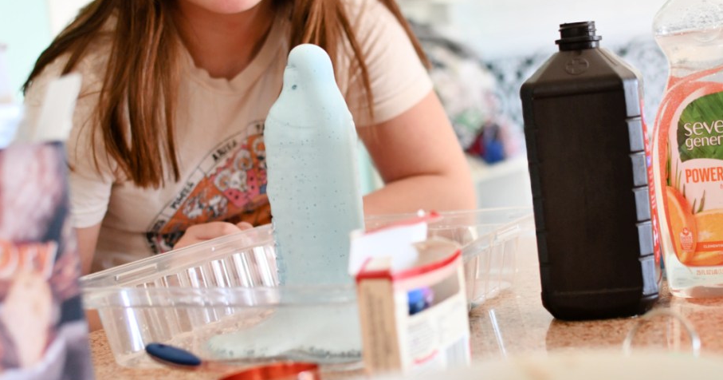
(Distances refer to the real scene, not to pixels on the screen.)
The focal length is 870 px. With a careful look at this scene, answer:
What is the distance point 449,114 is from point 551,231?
2519 mm

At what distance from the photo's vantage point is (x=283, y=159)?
2.35 feet

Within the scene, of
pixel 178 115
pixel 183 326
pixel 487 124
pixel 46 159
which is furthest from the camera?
pixel 487 124

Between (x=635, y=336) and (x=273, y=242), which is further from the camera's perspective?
(x=273, y=242)

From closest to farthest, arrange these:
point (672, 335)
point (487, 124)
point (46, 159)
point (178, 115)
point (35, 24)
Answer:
point (46, 159) → point (672, 335) → point (178, 115) → point (35, 24) → point (487, 124)

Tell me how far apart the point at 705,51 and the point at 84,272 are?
941 mm

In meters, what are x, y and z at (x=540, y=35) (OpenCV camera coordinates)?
(0.80, -0.70, 3.94)

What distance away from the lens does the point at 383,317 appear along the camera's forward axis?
49 centimetres

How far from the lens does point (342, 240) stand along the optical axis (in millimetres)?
710

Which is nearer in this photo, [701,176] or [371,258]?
[371,258]

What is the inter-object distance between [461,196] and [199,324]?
2.34ft

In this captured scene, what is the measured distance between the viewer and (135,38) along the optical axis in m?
1.23

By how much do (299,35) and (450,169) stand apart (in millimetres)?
348

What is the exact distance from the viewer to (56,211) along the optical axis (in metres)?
0.49

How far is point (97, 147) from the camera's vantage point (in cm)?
125

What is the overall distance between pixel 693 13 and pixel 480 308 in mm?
322

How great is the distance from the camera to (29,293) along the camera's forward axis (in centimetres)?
48

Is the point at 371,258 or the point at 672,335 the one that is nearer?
the point at 371,258

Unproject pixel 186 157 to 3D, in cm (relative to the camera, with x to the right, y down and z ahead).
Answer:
(-27, -5, 134)

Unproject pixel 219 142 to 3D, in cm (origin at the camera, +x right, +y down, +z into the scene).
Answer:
(-22, -7, 136)

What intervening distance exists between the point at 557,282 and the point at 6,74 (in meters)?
0.44

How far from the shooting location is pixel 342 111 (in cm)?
71

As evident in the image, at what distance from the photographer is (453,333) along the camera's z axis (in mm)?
542
